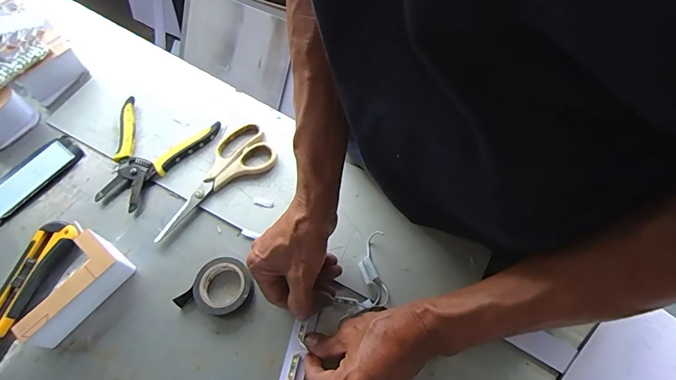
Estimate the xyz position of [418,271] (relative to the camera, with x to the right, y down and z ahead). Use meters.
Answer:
(0.089, 0.090, 0.435)

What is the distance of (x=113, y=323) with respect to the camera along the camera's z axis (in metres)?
0.43

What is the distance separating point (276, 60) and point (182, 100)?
2.762 ft

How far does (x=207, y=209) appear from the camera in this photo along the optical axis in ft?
1.58

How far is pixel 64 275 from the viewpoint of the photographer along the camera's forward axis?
462 mm

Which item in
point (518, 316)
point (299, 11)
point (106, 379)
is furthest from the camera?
point (106, 379)

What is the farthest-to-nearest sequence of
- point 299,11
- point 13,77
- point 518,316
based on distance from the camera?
point 13,77, point 299,11, point 518,316

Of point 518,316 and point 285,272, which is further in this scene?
point 285,272

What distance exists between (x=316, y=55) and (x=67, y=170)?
387mm

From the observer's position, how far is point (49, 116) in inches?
22.48

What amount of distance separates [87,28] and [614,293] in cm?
74.6

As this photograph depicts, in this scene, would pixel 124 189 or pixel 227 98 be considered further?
pixel 227 98

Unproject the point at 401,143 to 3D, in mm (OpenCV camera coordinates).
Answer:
(50, -37, 314)

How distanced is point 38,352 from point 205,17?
128.6 centimetres

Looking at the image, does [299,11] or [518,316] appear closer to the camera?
[518,316]

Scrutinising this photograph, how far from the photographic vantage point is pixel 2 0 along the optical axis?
0.62 m

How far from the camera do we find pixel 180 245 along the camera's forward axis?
1.538ft

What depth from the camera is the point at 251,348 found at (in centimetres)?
40.9

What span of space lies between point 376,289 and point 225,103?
328 millimetres

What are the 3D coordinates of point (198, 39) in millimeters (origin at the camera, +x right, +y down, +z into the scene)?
(-513, -556, 1449)

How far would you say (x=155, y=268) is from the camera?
1.490 ft

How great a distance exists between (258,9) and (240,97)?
35.14 inches

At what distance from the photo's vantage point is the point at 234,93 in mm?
567
